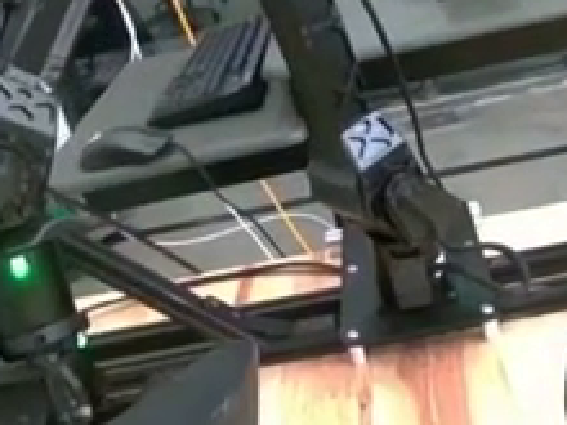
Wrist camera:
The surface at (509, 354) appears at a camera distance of 0.63 m.
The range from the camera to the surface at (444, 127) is 3.58 m.
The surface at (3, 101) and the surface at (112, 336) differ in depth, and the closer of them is the surface at (3, 101).
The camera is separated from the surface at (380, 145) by 0.61 m.
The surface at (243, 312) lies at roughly 0.70 m from the camera.
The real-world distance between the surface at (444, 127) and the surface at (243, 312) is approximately 3.00 m.
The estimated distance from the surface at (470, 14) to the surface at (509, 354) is 0.54 m.
